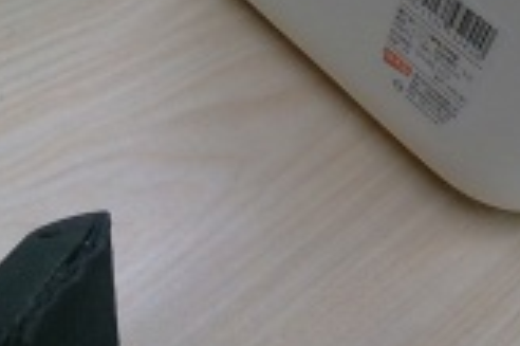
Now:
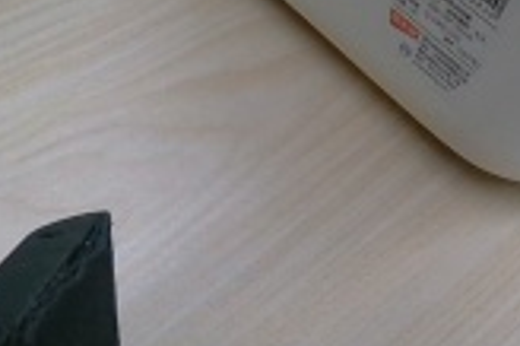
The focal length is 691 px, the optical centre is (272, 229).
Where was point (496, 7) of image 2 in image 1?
[480, 49]
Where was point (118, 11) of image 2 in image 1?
[128, 44]
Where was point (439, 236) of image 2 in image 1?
[430, 261]
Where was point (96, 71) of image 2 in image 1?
[106, 101]
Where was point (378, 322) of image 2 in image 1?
[372, 342]
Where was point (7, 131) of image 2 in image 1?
[22, 158]
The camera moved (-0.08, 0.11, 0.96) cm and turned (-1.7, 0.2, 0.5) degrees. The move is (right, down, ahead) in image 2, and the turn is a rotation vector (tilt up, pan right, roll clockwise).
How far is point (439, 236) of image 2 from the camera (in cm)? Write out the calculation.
Same point in image 1: (430, 261)
Lens distortion: small
Corrected for the turn = (430, 261) rotated by (1.7, -0.2, -0.5) degrees = (428, 239)
Parallax in x = 428 - 439 = -11 px
Pixels from centre = 428 - 272 = 156 px
Depth = (focal length × move right - pixels from centre × move ahead) / parallax = (691 × (-0.08) - 156 × 0.96) / (-11) = (-55.28 - 149.76) / (-11) = -205.04 / (-11) = 18.6 cm
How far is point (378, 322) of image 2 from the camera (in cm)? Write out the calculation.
Same point in image 1: (372, 342)
Lens distortion: small
Corrected for the turn = (372, 342) rotated by (1.7, -0.2, -0.5) degrees = (370, 320)
Parallax in x = 370 - 378 = -8 px, too small to triangulate
Depth by eye ≈ 16.7 cm
